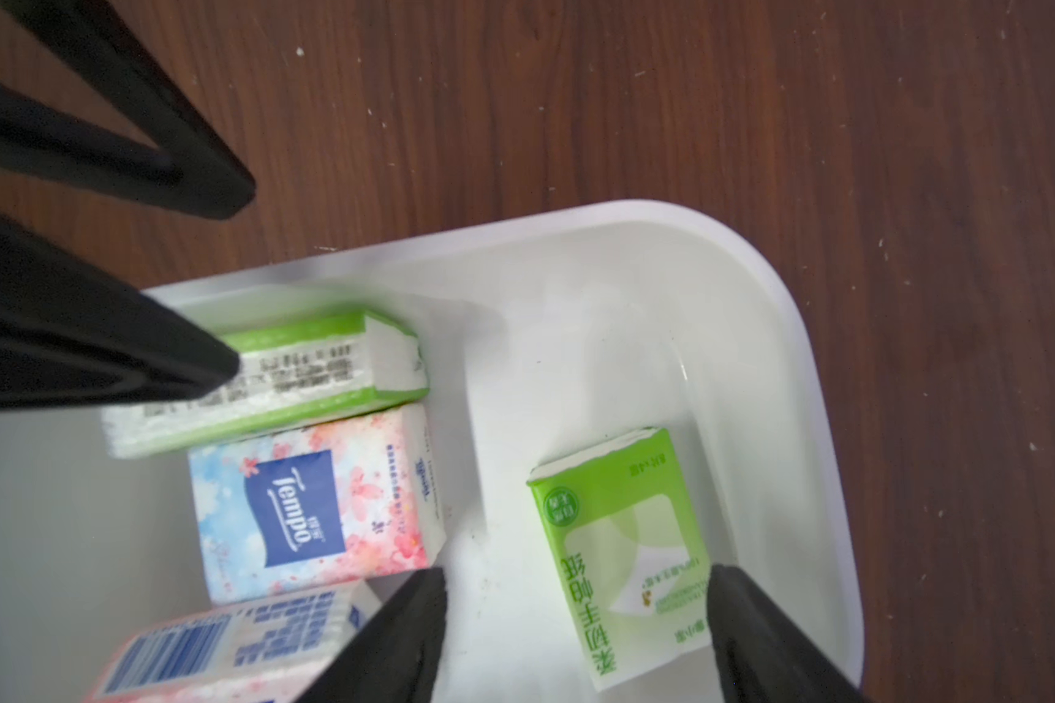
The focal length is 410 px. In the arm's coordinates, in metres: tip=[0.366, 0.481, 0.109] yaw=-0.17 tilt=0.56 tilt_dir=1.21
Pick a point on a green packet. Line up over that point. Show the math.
Green packet: pixel (612, 501)
Where the gripper would land: (552, 529)
Error right in the image ≈ 0.022 m
Error up in the image ≈ 0.009 m
Image right, in the arm's axes = (cos(yaw), sin(yaw)) = (cos(-0.17), sin(-0.17)) = (0.986, -0.169)
Image up, in the arm's axes = (-sin(yaw), cos(yaw)) = (0.169, 0.986)
Move = error right * image right + error up * image up = 0.022 * (0.986, -0.169) + 0.009 * (0.169, 0.986) = (0.023, 0.005) m
New position = tip + move = (0.366, 0.481) + (0.023, 0.005) = (0.389, 0.486) m
Distance to move = sqrt(0.023^2 + 0.005^2) = 0.024 m
Already lined up (within 0.02 m)? 0.024 >= 0.02, so no
